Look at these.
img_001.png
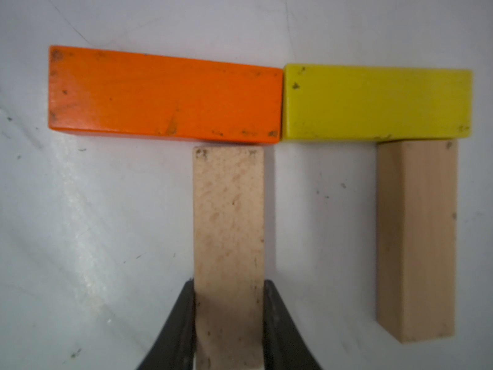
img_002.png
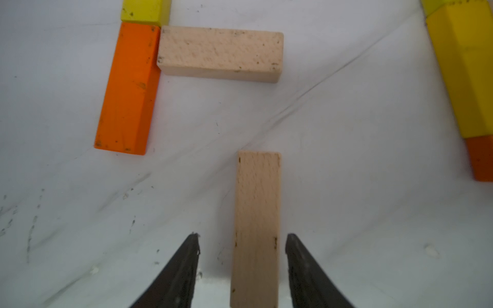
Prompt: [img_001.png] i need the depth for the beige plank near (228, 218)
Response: Maybe 8.5 cm.

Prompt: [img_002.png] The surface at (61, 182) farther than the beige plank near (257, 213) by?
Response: Roughly 2.0 cm farther from the camera.

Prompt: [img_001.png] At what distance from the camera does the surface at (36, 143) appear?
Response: About 7.8 cm from the camera.

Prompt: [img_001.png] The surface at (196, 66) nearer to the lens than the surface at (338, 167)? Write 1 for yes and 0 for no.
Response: 1

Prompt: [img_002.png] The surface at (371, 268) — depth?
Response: The surface at (371, 268) sits about 11.4 cm away.

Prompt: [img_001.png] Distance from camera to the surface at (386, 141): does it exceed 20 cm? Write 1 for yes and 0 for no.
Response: 0

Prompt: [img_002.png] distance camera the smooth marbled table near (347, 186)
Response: That's 11.9 cm.

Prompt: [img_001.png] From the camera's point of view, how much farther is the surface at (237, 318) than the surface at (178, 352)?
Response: 2.2 cm more distance.

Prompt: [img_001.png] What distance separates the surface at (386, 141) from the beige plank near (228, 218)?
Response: It comes to 8.3 cm.

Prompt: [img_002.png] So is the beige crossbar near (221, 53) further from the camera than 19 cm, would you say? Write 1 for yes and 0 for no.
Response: 0

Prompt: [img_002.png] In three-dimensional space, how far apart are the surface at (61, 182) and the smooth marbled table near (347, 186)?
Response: Estimated: 20.3 cm.

